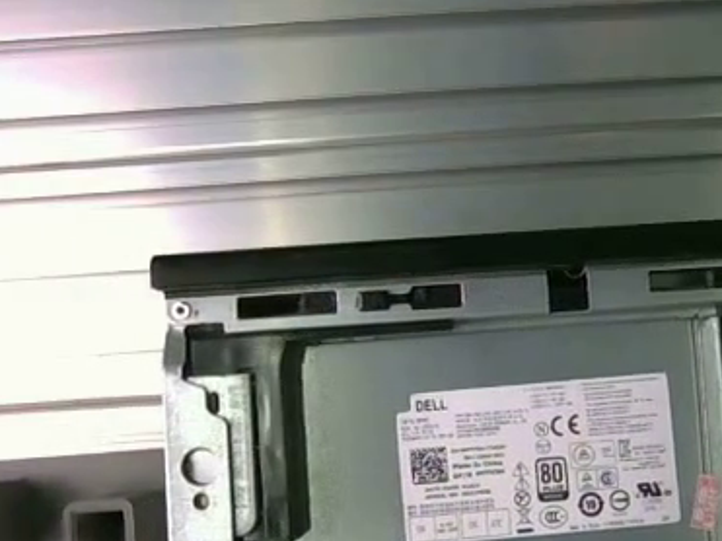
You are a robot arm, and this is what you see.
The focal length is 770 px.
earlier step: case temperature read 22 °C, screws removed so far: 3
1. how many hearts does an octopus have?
an octopus has three hearts.
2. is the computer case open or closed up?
open, insides showing
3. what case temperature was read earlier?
the case temperature was read as 22 °c.
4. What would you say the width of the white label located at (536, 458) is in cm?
4.2 cm.
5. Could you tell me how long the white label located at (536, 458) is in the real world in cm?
7.7 cm.
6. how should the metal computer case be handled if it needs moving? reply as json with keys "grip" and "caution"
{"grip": "hold it firmly by the solid outer frame", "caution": "unplug it first and watch out for sharp metal edges"}
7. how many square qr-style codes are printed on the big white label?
just one
